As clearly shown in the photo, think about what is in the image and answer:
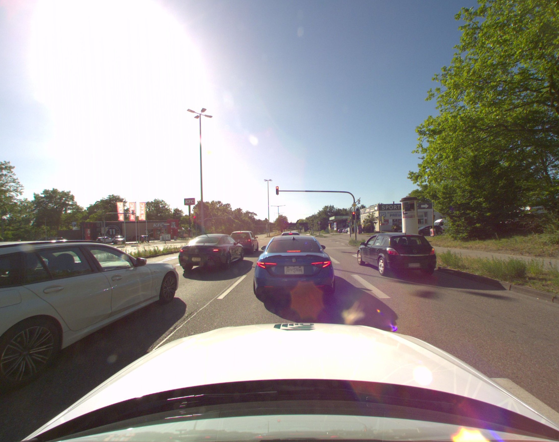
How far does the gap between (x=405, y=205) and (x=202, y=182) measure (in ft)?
68.2

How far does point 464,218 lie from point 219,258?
14.6 m

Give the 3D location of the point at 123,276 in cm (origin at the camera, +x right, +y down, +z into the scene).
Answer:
(-249, 88, 404)

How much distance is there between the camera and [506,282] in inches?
237

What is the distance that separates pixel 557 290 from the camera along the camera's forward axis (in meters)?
4.97

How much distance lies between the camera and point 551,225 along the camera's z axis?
395 inches

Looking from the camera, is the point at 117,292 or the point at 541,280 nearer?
the point at 117,292

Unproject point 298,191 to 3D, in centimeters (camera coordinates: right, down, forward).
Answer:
(204, -301, 2533)

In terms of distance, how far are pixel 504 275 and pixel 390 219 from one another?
51.7 meters

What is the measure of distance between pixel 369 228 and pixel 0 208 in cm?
5420

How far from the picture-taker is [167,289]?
5.42 m

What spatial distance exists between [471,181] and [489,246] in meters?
3.65

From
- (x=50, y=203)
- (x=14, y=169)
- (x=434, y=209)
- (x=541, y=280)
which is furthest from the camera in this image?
(x=50, y=203)

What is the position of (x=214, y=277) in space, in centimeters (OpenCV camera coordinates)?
(-222, 194, 853)

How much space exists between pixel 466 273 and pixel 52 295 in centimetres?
970

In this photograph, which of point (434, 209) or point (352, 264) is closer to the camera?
point (352, 264)

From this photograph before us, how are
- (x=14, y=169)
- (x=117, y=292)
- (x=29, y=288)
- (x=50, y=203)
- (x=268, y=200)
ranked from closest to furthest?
(x=29, y=288) → (x=117, y=292) → (x=14, y=169) → (x=268, y=200) → (x=50, y=203)

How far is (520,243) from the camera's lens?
36.1 feet

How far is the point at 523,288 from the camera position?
550 centimetres

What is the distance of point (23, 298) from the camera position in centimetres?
266

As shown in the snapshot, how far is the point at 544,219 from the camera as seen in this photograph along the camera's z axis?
407 inches

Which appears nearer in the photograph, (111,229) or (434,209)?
(434,209)

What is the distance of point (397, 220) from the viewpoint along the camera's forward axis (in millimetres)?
54153
